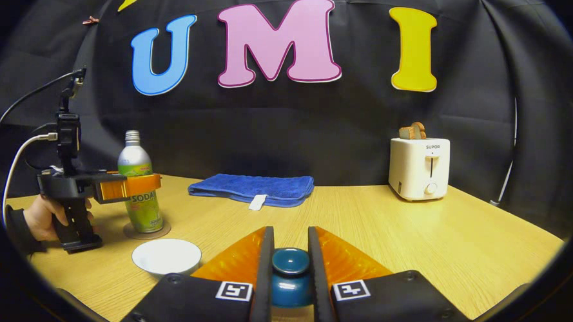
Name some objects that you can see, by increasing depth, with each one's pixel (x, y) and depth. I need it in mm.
white toaster: [419, 169]; 432 mm
yellow letter: [414, 73]; 535 mm
blue towel: [280, 192]; 554 mm
blue letter: [145, 82]; 644 mm

